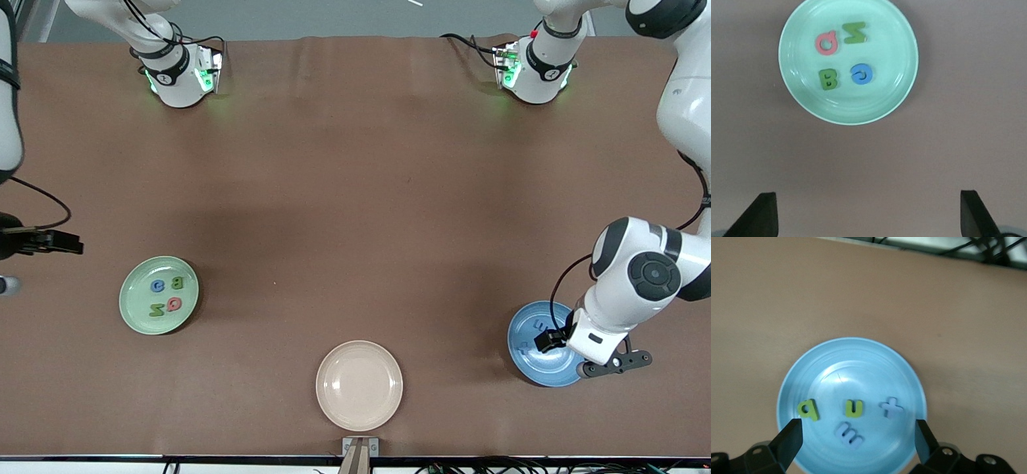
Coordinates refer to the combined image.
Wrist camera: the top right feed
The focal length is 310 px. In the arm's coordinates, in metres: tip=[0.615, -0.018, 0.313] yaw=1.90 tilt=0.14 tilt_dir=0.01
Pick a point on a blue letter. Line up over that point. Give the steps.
Blue letter: pixel (862, 74)
Where the gripper would land: (889, 72)
Offset right in the image: about -0.040 m
Offset up in the image: about -0.001 m
Image right, in the arm's axes = (cos(yaw), sin(yaw)) = (cos(1.90), sin(1.90)) = (-0.323, 0.946)
Image up, in the arm's axes = (-sin(yaw), cos(yaw)) = (-0.946, -0.323)
Move = offset right * image right + offset up * image up = -0.040 * (-0.323, 0.946) + (-0.001) * (-0.946, -0.323) = (0.014, -0.038) m
New position = tip + move = (0.615, -0.018) + (0.014, -0.038) = (0.629, -0.056) m
Distance to move = sqrt(0.014^2 + (-0.038)^2) = 0.040 m
Already lined up (within 0.02 m)? 0.040 >= 0.02, so no
